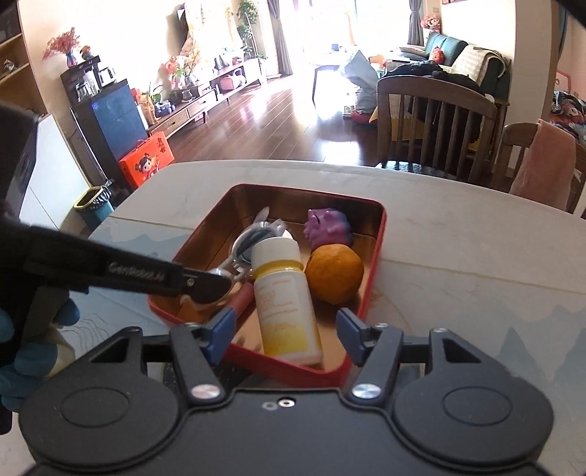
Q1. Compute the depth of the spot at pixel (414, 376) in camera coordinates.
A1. around 20.2 cm

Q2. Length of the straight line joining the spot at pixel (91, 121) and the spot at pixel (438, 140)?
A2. around 223.9 cm

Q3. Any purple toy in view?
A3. yes

